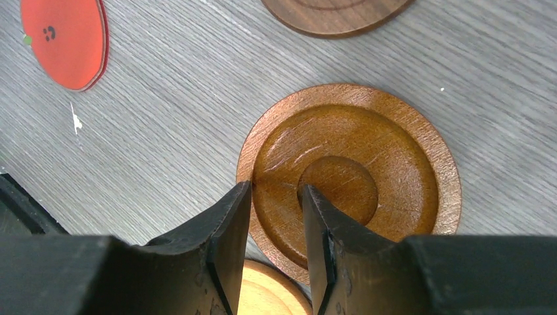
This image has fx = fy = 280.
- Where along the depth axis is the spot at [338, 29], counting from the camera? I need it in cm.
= 12.7
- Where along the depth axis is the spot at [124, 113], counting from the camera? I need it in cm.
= 19.3
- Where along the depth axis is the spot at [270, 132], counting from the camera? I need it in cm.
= 14.6
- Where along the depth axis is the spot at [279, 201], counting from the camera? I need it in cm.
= 15.4
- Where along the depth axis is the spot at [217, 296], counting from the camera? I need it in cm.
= 7.6
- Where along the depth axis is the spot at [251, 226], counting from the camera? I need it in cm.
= 15.9
